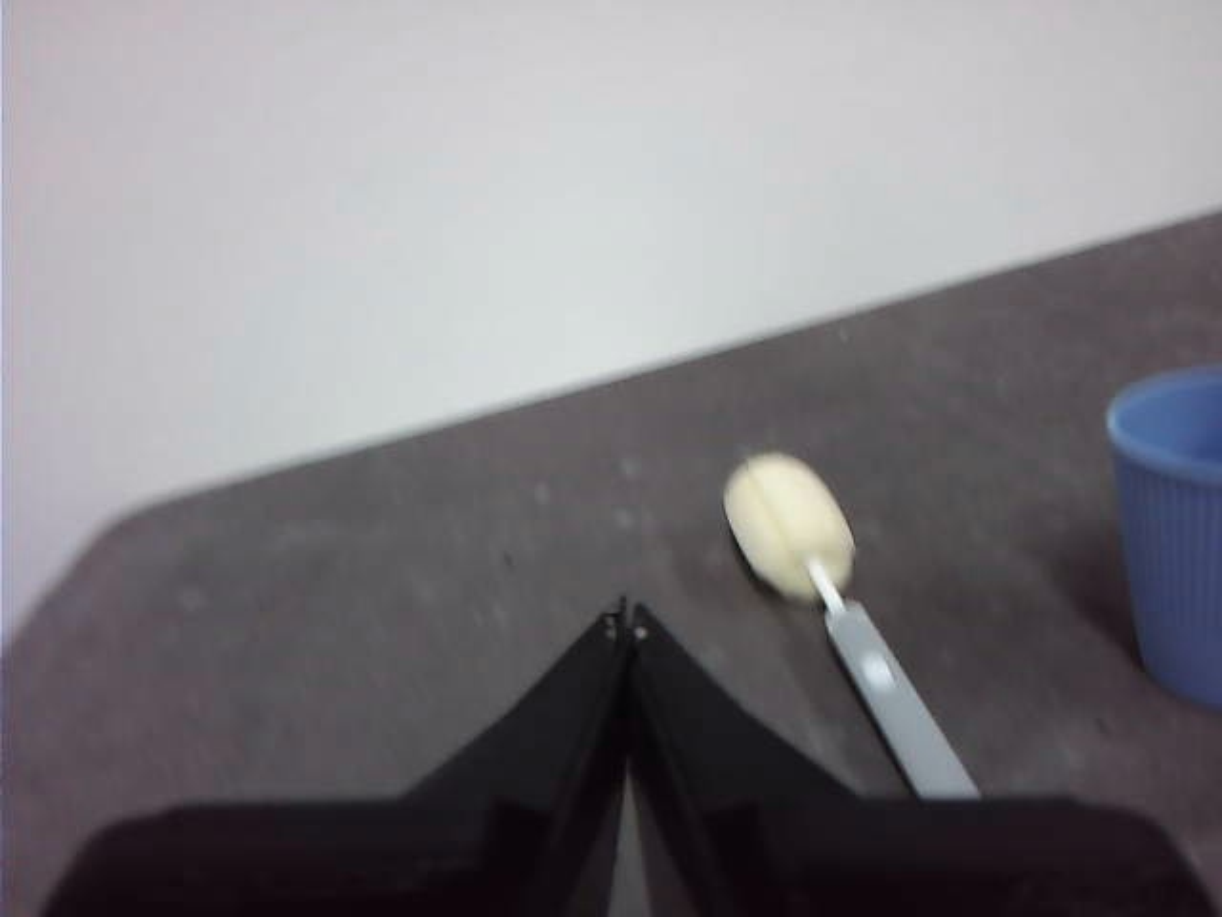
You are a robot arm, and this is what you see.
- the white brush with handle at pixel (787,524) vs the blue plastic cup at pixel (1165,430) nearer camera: the blue plastic cup
